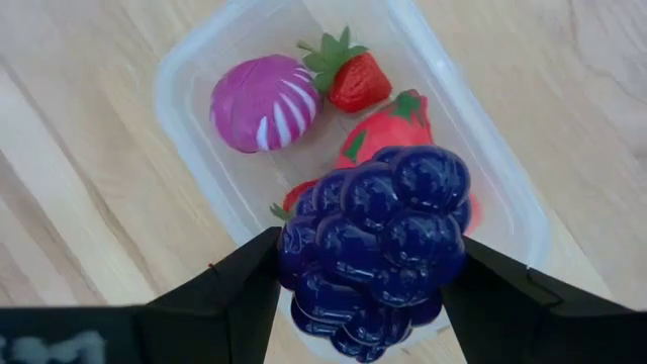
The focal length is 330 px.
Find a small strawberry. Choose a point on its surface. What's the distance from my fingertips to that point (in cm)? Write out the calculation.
Where the fingertips would meet: at (355, 240), depth ~ 10.9 cm
Small strawberry: at (351, 79), depth ~ 15.7 cm
Ahead = object depth - fingertip depth = 15.7 - 10.9 = 4.8 cm
Right of the fingertips ~ 0.3 cm
Down from the fingertips ~ -6.9 cm
Distance = sqrt(ahead**2 + right**2 + down**2) = sqrt(4.8**2 + 0.3**2 + (-6.9)**2) = 8.4 cm
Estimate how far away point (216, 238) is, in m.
0.22
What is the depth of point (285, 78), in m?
0.15
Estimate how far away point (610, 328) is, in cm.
4.4
